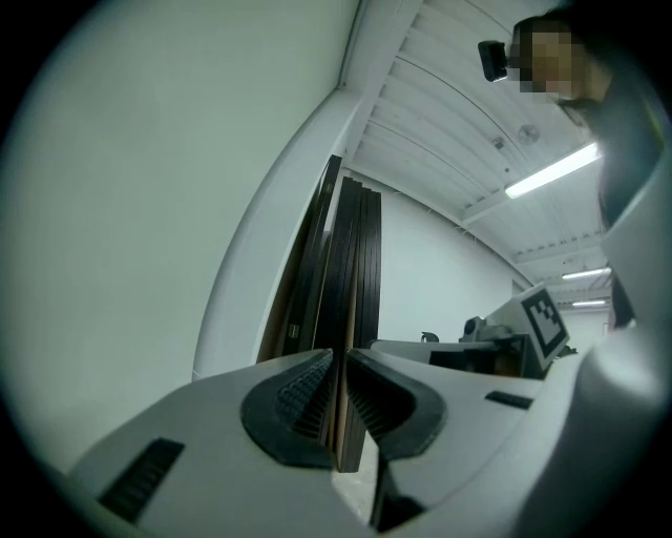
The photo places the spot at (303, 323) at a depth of 59.7cm.
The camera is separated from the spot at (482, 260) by 232.1cm.
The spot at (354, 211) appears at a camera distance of 80.6cm.
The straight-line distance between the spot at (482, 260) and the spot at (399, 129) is 265.0cm.
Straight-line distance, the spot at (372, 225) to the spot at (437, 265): 170.2cm.
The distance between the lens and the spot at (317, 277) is 66.2cm.
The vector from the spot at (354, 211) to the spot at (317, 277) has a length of 41.0cm.
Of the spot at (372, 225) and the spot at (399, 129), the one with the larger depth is the spot at (399, 129).
